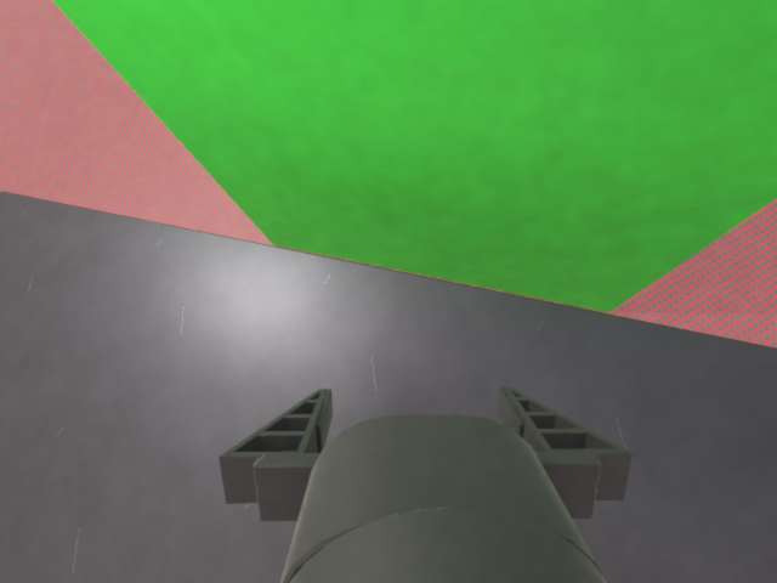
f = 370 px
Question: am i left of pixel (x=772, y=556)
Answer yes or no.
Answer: Yes.

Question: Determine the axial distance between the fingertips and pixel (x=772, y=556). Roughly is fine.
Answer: Still 10 cm.

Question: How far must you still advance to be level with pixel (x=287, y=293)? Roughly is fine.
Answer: Looks like 29 cm.

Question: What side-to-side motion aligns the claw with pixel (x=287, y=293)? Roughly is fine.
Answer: From here, 14 cm left.

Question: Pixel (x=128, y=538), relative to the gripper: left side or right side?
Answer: left

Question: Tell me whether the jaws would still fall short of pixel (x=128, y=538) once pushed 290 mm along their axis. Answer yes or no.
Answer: No.

